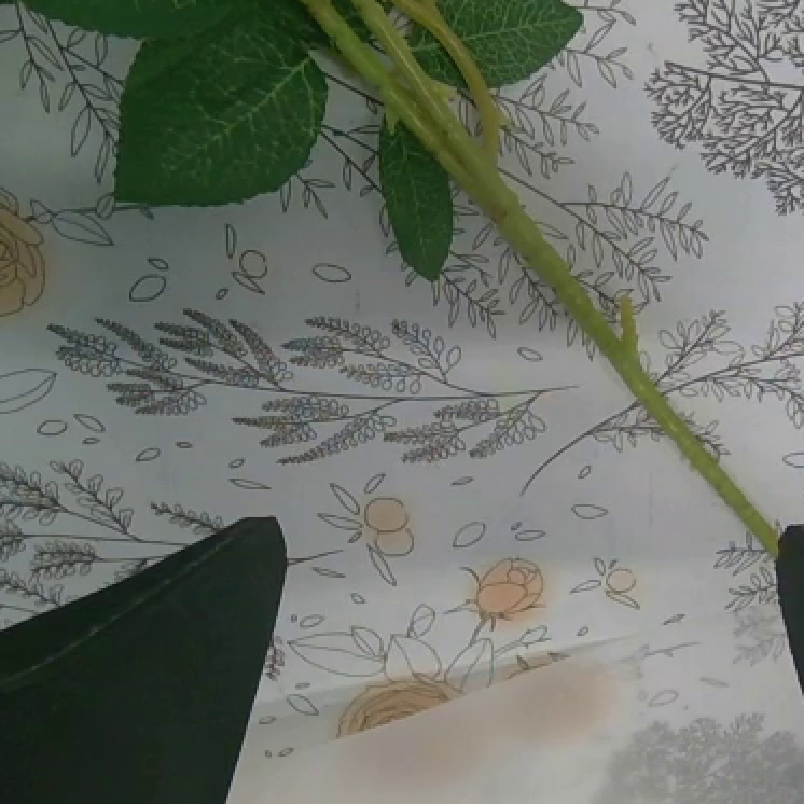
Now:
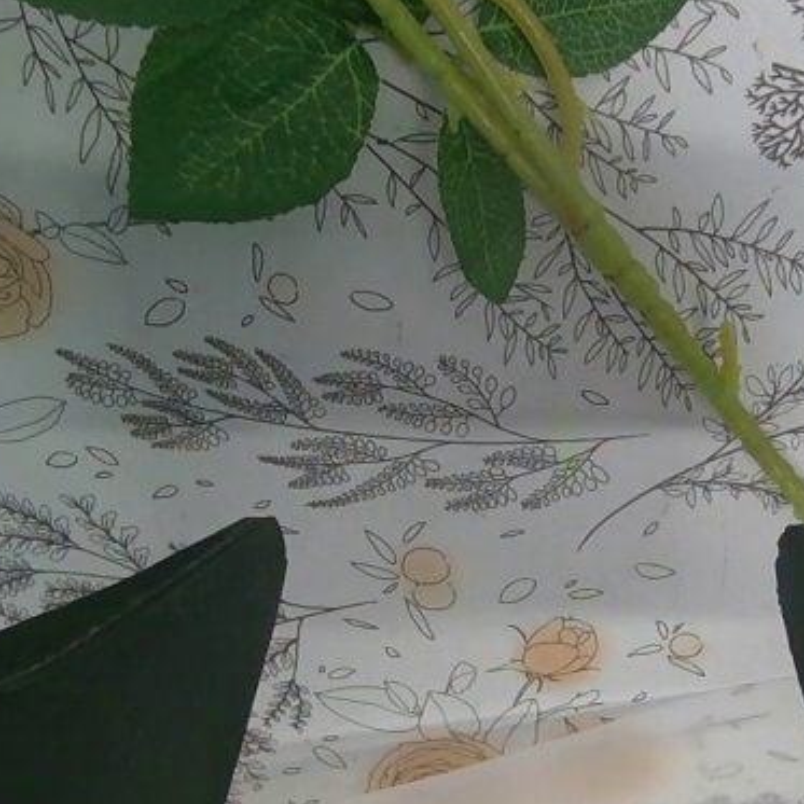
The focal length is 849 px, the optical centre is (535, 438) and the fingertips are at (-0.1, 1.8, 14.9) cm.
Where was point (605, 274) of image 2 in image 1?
[523, 255]
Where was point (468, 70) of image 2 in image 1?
[403, 81]
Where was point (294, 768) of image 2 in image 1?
[269, 717]
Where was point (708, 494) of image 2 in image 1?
[632, 438]
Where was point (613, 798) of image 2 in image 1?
[564, 731]
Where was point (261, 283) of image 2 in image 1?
[234, 259]
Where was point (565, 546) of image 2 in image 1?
[510, 491]
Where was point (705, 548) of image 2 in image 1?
[633, 488]
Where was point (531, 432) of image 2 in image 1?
[475, 387]
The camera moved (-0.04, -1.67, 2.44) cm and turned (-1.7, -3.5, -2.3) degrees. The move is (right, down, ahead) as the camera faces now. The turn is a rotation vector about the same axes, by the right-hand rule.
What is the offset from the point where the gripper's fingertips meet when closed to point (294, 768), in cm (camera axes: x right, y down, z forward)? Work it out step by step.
Match in image 1: (269, 717)
Lens distortion: small
Corrected for the turn = (269, 717) rotated by (1.7, 3.5, 2.3) degrees = (317, 675)
Parallax in y = 675 − 768 = -93 px
Pixels from centre = 675 − 438 = 237 px
Depth = (focal length × move down − pixels from centre × move ahead) / parallax = (849 × (-1.67) − 237 × 2.44) / (-93) = (-1417.83 − 578.28) / (-93) = -1996.11 / (-93) = 21.5 cm
Right of the camera = (x − centre x) × depth / focal length = (294 − 535) × 21.5 / 849 = -6.1 cm
Down from the camera = (y − centre y) × depth / focal length = (768 − 438) × 21.5 / 849 = 8.4 cm
Offset = (right, down, depth) − fingertips = (-6.1, 8.4, 21.5) − (-0.1, 1.8, 14.9) = (-6.0, 6.6, 6.6) cm
Between the fingers? no
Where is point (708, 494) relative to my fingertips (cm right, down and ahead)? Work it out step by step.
Match in image 1: (632, 438)
Lens distortion: small
Corrected for the turn = (632, 438) rotated by (1.7, 3.5, 2.3) degrees = (685, 418)
Parallax in y = 418 − 494 = -76 px
Pixels from centre = 418 − 438 = -20 px
Depth = (focal length × move down − pixels from centre × move ahead) / parallax = (849 × (-1.67) − (-20) × 2.44) / (-76) = (-1417.83 − (-48.8)) / (-76) = -1369.03 / (-76) = 18.0 cm
Right of the camera = (x − centre x) × depth / focal length = (708 − 535) × 18.0 / 849 = 3.7 cm
Down from the camera = (y − centre y) × depth / focal length = (494 − 438) × 18.0 / 849 = 1.2 cm
Offset = (right, down, depth) − fingertips = (3.7, 1.2, 18.0) − (-0.1, 1.8, 14.9) = (3.8, -0.6, 3.1) cm
Between the fingers? no
